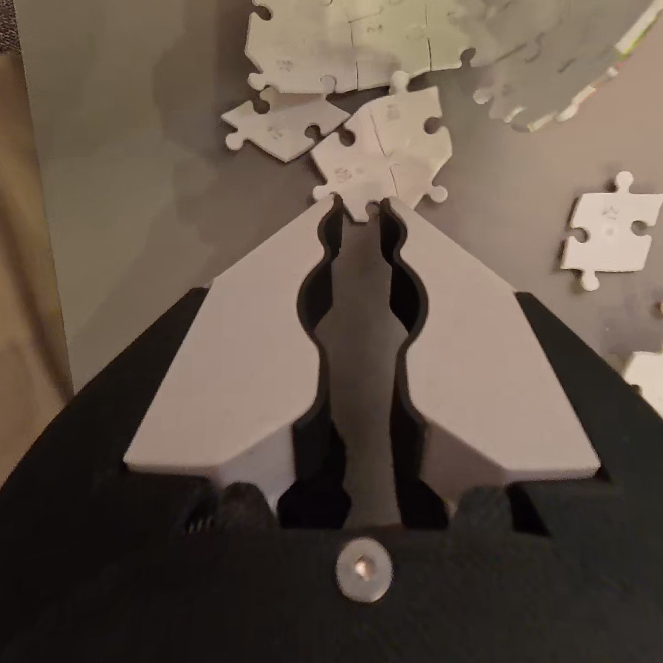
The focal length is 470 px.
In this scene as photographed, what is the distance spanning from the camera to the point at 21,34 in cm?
15.7

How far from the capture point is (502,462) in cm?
6.7

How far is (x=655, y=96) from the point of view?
0.145 m

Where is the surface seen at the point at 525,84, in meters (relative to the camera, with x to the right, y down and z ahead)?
(0.053, -0.068, 0.114)

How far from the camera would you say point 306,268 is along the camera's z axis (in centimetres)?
10.0

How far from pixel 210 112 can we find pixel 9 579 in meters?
0.140

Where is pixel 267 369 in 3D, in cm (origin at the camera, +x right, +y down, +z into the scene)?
(-1.0, 0.5, 8.0)

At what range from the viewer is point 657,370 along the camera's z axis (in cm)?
13.8

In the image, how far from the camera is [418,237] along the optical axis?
0.108 m

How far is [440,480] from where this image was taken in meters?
0.076

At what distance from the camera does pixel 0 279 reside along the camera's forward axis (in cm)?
16.9

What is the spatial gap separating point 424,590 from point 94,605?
33 mm

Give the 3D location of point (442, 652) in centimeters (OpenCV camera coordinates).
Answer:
(1.1, 2.9, 5.0)

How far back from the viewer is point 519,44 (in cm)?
12.1
